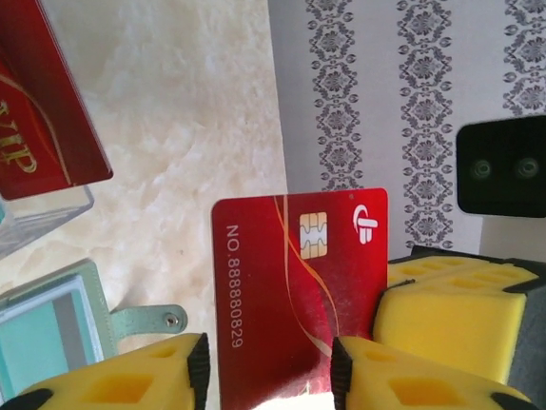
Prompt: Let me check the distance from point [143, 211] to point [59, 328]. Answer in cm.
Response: 10.4cm

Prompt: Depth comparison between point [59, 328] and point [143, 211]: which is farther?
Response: point [143, 211]

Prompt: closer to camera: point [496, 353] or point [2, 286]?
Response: point [496, 353]

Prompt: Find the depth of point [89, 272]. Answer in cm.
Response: 24.1cm

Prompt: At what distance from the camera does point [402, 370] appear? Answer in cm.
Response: 7.0cm

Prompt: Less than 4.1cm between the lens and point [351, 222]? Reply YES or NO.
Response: NO

